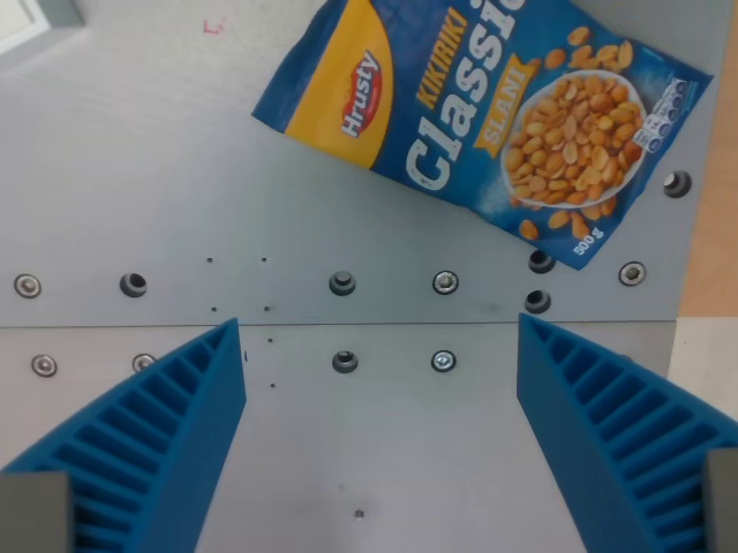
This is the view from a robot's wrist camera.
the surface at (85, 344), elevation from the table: 0.0 centimeters
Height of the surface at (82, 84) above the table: 0.0 centimeters
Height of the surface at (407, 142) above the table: 3.2 centimeters
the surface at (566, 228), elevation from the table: 2.0 centimeters
